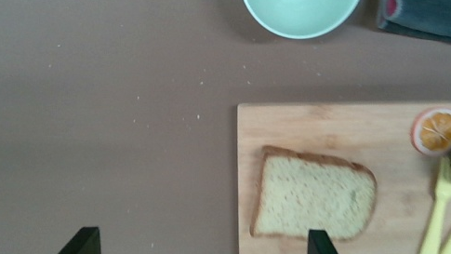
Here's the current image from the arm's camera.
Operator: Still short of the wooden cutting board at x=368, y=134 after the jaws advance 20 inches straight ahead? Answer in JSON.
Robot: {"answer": false}
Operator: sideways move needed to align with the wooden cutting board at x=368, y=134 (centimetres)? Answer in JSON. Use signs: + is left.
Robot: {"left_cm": -17.5}
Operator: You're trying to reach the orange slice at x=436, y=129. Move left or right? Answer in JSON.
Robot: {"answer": "right"}
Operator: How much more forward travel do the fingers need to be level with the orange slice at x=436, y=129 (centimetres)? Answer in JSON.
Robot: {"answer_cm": 25.1}
